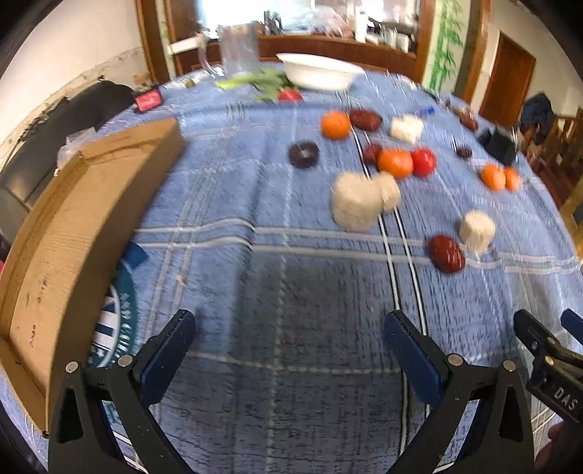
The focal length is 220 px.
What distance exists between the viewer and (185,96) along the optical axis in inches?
13.67

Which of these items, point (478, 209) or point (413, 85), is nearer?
point (478, 209)

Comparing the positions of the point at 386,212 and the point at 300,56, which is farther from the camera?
the point at 300,56

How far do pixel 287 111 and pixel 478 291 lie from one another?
11.40 inches

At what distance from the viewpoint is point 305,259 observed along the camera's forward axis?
0.14 m

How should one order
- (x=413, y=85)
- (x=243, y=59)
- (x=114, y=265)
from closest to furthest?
1. (x=114, y=265)
2. (x=243, y=59)
3. (x=413, y=85)

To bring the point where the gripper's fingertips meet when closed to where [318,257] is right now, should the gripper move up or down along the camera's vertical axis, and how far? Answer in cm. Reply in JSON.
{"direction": "up", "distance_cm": 2.7}

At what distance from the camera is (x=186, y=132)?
9.66 inches

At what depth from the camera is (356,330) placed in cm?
11.3

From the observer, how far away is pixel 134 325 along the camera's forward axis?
11.1 centimetres

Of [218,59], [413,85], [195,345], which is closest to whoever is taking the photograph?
[195,345]

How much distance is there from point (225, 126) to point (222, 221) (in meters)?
0.16

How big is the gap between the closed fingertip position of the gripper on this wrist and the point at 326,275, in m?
0.03

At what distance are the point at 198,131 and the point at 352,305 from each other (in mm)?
266

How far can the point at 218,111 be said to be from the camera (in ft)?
0.84

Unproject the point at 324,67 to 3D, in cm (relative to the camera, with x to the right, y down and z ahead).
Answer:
(6.5, -34.4, 32.8)

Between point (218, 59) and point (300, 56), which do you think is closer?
point (300, 56)

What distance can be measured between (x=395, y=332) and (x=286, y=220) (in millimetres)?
101

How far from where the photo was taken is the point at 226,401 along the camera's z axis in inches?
3.53

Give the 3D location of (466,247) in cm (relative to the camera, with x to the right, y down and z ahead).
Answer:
(14.2, 0.1, 14.0)

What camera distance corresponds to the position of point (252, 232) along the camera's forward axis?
0.15m

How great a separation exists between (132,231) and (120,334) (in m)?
0.09

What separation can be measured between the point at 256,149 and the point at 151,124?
131mm

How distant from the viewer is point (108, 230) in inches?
4.65

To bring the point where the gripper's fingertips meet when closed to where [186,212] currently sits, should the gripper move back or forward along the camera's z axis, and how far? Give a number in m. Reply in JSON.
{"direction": "forward", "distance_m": 0.032}

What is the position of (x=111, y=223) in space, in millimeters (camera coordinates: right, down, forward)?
(-127, -16, 121)

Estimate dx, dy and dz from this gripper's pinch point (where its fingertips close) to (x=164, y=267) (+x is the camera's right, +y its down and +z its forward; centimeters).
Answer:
(-8.5, -2.0, 0.4)
